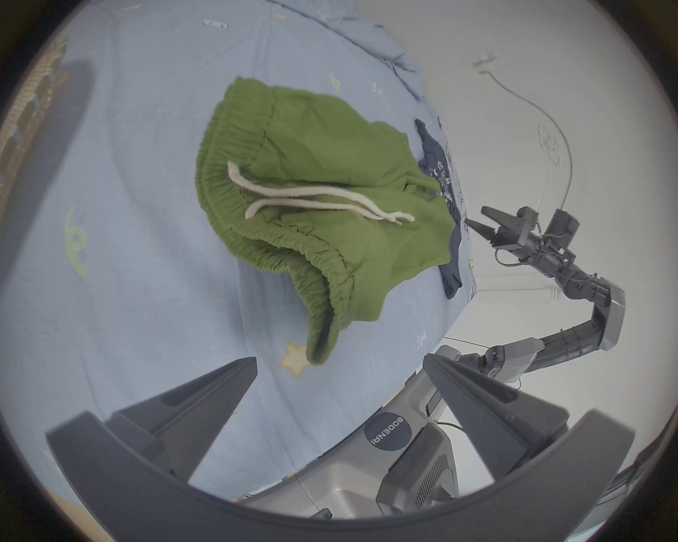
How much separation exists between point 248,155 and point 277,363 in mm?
174

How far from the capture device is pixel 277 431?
14.6cm

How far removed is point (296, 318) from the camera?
7.02 inches

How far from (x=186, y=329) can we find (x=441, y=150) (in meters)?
0.982

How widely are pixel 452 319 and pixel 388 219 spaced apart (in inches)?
20.66

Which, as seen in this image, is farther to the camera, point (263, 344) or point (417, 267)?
point (417, 267)

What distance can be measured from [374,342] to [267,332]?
0.162 m

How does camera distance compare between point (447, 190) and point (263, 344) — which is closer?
point (263, 344)

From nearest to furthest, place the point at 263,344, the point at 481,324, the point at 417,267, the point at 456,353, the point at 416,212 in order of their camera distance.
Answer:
the point at 263,344 → the point at 416,212 → the point at 417,267 → the point at 456,353 → the point at 481,324

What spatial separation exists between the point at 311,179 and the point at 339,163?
2.8 centimetres

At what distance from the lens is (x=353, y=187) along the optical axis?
18.8 centimetres

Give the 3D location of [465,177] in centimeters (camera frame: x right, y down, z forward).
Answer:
(66.3, -49.5, 77.8)

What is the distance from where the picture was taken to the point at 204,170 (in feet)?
0.318

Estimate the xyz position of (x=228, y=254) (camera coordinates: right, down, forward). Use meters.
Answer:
(-0.093, -0.014, 0.139)

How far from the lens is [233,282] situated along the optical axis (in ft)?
0.462

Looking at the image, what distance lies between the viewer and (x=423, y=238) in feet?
1.126

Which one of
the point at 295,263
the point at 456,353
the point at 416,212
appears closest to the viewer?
the point at 295,263

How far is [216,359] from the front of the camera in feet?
0.404

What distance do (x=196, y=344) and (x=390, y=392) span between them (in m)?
0.310

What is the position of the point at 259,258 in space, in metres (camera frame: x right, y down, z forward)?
(-0.061, -0.010, 0.133)

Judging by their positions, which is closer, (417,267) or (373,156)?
(373,156)

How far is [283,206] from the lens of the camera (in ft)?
0.505

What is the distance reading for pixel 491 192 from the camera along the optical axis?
70.1 centimetres
